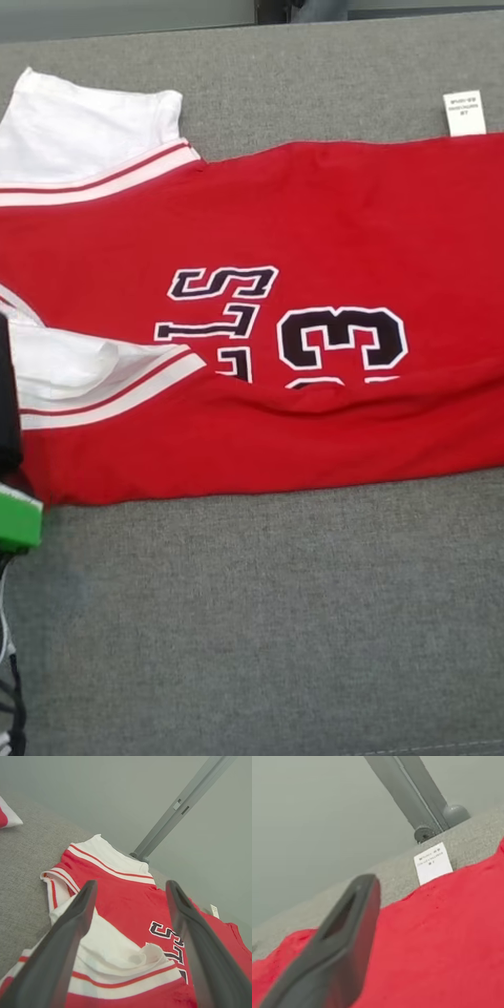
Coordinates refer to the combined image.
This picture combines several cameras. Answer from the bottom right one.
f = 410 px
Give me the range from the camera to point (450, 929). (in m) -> 0.250 m
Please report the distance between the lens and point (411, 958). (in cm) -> 25.3 cm
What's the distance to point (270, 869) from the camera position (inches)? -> 25.3 in
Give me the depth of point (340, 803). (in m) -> 0.555 m
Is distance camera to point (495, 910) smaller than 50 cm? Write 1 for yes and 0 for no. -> 1
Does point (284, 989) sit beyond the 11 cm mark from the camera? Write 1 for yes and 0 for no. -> 0
